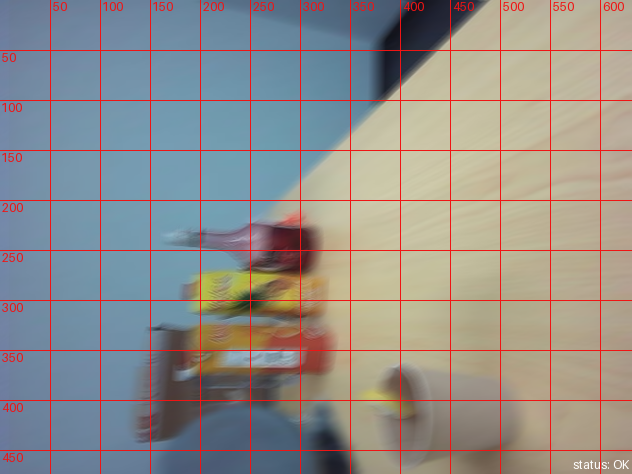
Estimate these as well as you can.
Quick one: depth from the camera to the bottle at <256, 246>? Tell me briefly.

It's about 88 centimeters away.

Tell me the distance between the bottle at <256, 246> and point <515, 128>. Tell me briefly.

It comes to 58 centimeters.

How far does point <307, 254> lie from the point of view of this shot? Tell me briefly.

The camera is 91 centimeters from point <307, 254>.

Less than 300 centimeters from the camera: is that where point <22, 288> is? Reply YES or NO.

YES

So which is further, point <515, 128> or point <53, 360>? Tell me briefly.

Point <53, 360>, it's more distant.

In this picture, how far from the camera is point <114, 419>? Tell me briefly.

146 centimeters.

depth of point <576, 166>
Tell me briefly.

I'd say 33 centimeters.

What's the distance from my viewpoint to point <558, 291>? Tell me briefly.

Approximately 34 centimeters.

